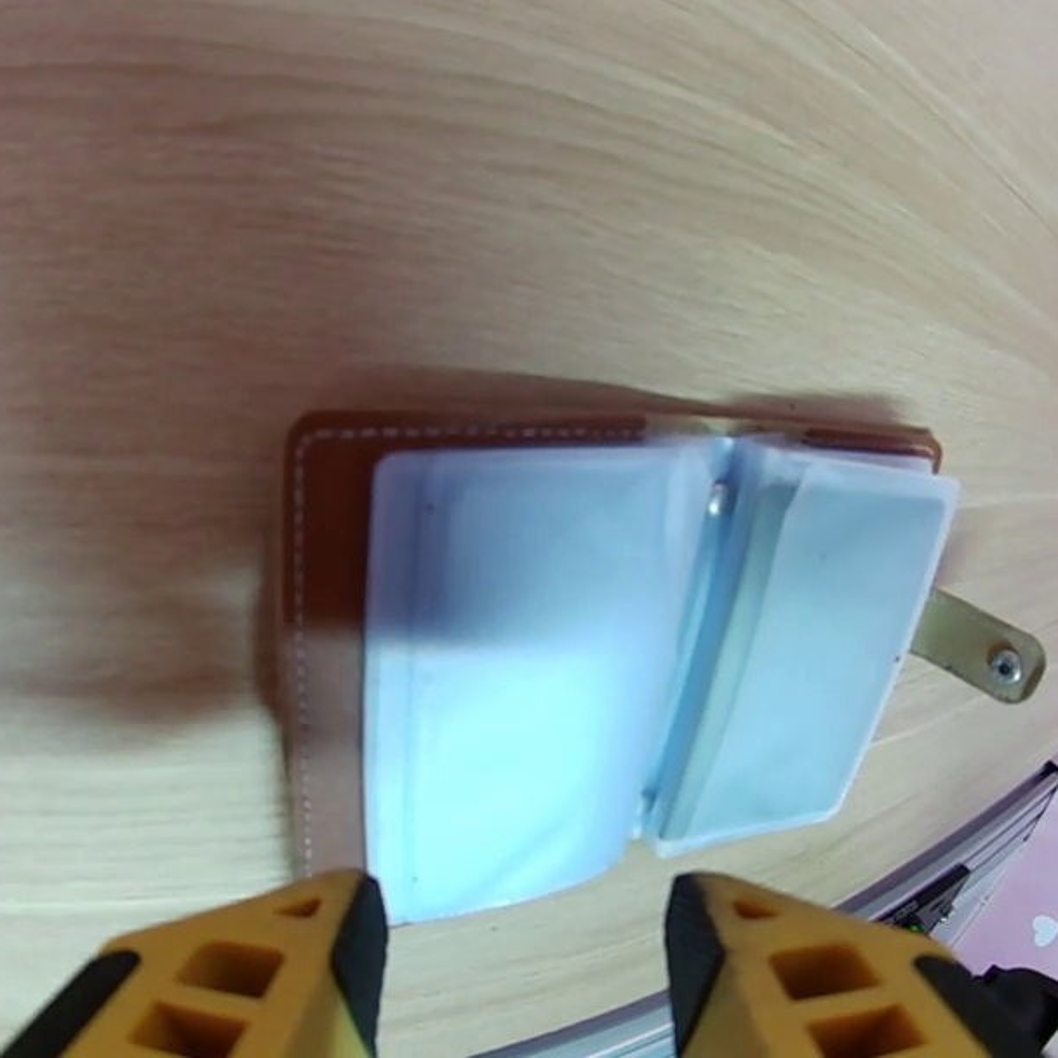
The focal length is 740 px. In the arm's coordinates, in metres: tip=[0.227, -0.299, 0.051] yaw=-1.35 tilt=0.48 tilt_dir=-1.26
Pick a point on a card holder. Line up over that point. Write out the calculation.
Card holder: pixel (576, 663)
Going straight down, the gripper lands at: (434, 764)
Offset right in the image: about 0.026 m
Offset up in the image: about 0.014 m
Image right, in the arm's axes = (cos(yaw), sin(yaw)) = (cos(-1.35), sin(-1.35)) = (0.219, -0.976)
Image up, in the arm's axes = (-sin(yaw), cos(yaw)) = (0.976, 0.219)
Move = offset right * image right + offset up * image up = 0.026 * (0.219, -0.976) + 0.014 * (0.976, 0.219) = (0.019, -0.022) m
Goal = tip + move = (0.227, -0.299) + (0.019, -0.022) = (0.246, -0.321) m
Length of the move = sqrt(0.019^2 + (-0.022)^2) = 0.029 m
Lined up before moving (within 0.02 m)? 0.029 >= 0.02, so no
